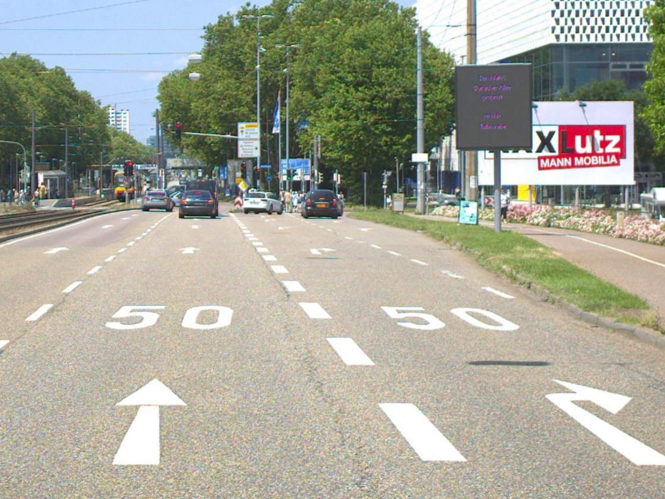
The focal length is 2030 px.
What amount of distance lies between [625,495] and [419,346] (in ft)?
30.6

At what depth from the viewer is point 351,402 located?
1489cm

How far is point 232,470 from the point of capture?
37.2ft

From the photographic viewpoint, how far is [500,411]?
14.4 metres

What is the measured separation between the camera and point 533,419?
551 inches

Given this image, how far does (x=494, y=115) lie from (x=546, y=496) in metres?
55.2

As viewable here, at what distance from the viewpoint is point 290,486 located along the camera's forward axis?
10.8 m

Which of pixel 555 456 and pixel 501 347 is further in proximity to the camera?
pixel 501 347

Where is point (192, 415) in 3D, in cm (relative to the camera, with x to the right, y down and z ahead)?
(-98, 115, 1408)

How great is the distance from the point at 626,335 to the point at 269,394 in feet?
23.4

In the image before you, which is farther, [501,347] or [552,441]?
[501,347]

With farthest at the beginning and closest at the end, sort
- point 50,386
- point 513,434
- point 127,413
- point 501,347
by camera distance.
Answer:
1. point 501,347
2. point 50,386
3. point 127,413
4. point 513,434

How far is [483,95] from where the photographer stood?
65401 mm

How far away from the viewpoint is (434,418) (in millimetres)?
13933

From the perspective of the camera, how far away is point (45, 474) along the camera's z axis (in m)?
11.1

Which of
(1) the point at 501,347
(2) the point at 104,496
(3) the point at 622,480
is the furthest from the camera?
(1) the point at 501,347

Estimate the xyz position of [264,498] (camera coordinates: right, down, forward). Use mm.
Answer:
(-346, 1264, 10396)

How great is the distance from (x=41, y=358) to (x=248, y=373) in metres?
2.32

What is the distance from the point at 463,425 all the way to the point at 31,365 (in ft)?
17.7

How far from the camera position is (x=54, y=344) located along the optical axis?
19.9 m

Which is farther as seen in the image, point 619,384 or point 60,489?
point 619,384

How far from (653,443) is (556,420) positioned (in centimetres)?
129

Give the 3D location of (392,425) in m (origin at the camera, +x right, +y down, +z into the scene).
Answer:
(0.40, 1.16, 13.52)
